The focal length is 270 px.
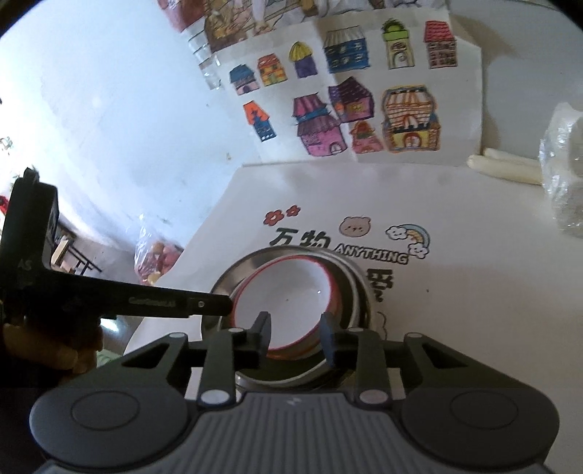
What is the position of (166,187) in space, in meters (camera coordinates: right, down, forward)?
(-0.397, -0.180, 0.759)

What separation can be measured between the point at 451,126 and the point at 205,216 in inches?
28.11

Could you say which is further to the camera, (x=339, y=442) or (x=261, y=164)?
(x=261, y=164)

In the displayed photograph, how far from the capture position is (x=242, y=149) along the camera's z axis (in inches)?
19.77

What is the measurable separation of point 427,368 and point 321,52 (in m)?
0.358

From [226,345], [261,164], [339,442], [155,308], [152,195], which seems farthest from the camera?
[152,195]

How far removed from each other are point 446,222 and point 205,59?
43.1 cm

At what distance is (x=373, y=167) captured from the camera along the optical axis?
1.265 feet

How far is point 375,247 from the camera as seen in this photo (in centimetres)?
29.9

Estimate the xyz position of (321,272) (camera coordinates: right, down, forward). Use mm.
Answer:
(21, 20, 193)

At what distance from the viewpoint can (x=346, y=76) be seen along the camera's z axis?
299 millimetres

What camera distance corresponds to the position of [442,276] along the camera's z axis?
242 mm

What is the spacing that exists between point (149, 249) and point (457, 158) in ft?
4.082

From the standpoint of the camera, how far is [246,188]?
18.88 inches

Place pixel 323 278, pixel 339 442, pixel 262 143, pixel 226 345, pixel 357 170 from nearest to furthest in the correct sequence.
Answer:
pixel 339 442 < pixel 226 345 < pixel 323 278 < pixel 357 170 < pixel 262 143

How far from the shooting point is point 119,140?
2.089ft

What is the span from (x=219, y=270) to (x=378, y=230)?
222 millimetres

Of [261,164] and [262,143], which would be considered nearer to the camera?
[262,143]

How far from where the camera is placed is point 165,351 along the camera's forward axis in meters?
0.076

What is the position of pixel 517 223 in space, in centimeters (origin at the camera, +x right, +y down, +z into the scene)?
(26.3, -2.6, 23.1)

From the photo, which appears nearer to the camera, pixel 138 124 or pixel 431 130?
pixel 431 130

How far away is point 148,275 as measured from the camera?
111.0 centimetres

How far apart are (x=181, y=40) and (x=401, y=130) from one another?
38.2 cm
